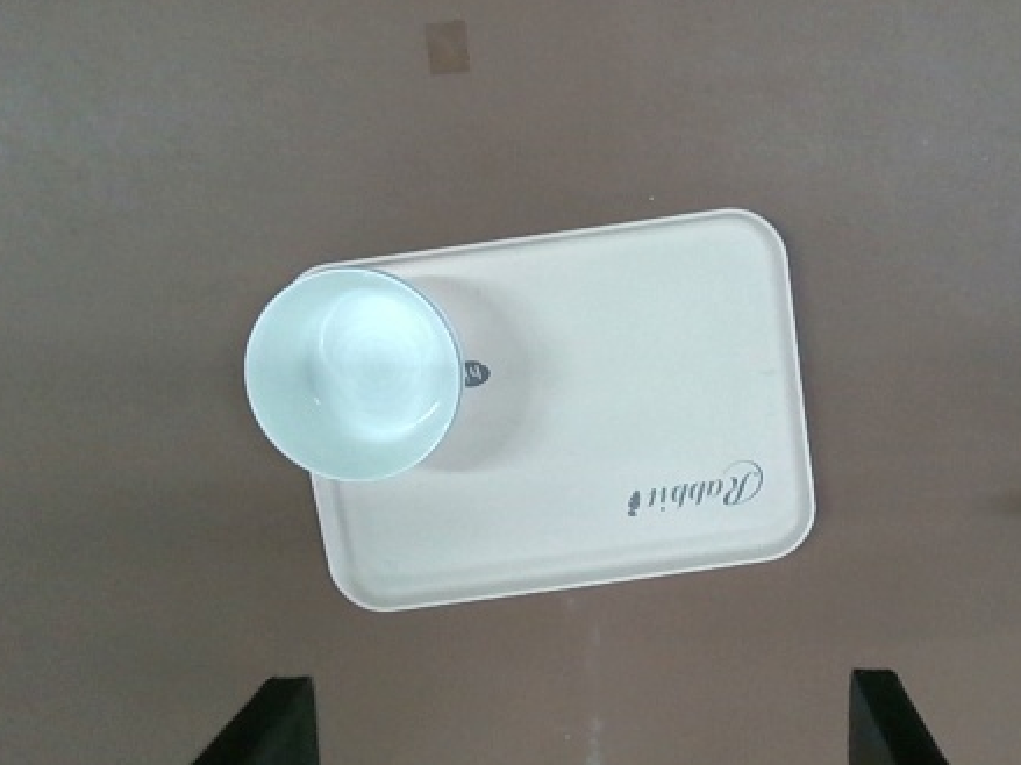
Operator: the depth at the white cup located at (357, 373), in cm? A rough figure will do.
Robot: 54 cm
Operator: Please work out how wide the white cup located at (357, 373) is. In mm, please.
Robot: 119 mm
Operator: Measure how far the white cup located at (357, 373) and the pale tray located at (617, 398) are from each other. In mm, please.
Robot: 157 mm
